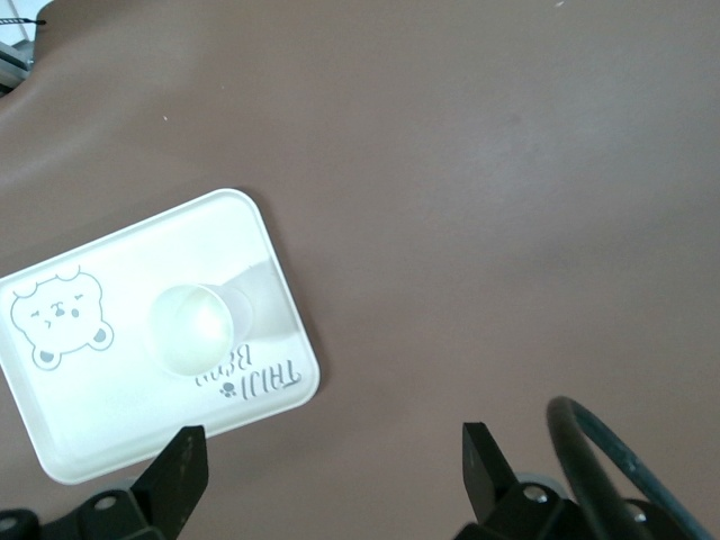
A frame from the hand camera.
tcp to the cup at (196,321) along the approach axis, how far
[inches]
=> 10.1
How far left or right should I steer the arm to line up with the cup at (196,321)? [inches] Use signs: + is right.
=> -5.8
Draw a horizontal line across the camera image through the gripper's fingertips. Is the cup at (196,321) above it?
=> yes
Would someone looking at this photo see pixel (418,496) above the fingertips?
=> no
